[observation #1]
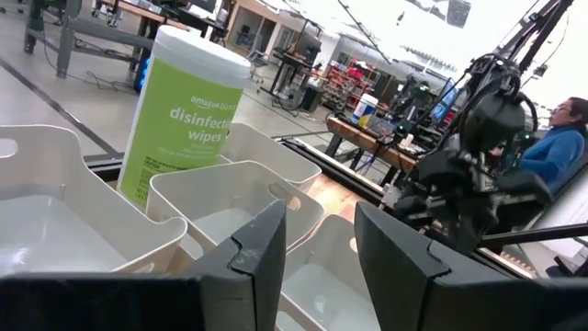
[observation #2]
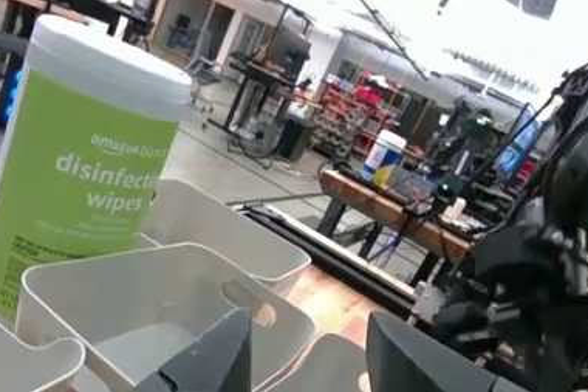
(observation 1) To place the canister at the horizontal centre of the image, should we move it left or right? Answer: Right
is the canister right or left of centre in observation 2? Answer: Left
